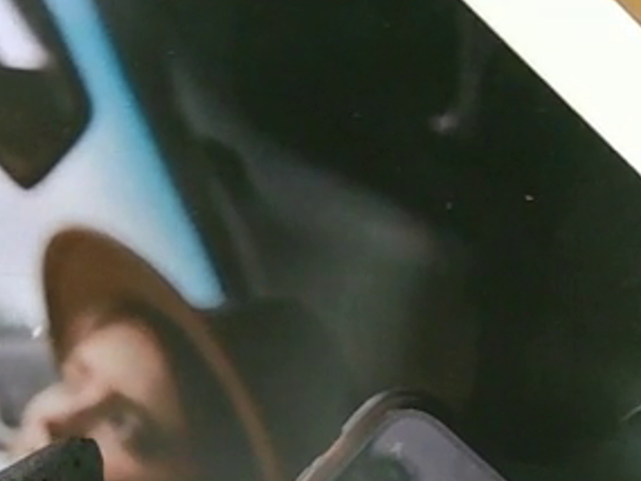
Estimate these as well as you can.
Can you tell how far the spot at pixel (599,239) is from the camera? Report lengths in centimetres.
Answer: 16.9 centimeters from the camera.
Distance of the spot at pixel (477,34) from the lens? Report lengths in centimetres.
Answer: About 16.6 centimeters.
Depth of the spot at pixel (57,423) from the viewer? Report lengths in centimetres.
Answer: I'd say 20.8 centimeters.
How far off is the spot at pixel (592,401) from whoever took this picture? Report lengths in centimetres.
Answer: I'd say 17.6 centimeters.
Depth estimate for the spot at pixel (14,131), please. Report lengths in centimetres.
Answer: Its depth is about 19.2 centimeters.
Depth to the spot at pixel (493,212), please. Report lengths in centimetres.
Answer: About 17.2 centimeters.
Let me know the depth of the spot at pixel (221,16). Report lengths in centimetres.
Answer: The spot at pixel (221,16) sits about 17.6 centimeters away.
